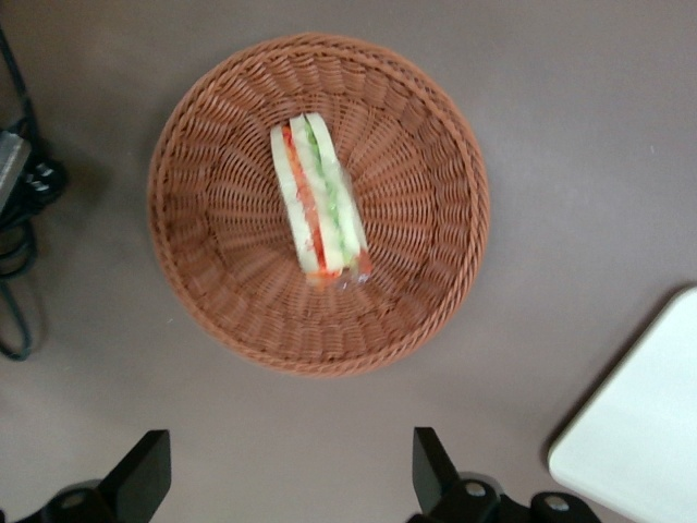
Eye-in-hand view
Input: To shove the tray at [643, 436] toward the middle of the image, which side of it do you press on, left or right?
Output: right
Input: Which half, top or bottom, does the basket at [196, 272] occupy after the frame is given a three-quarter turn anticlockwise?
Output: top
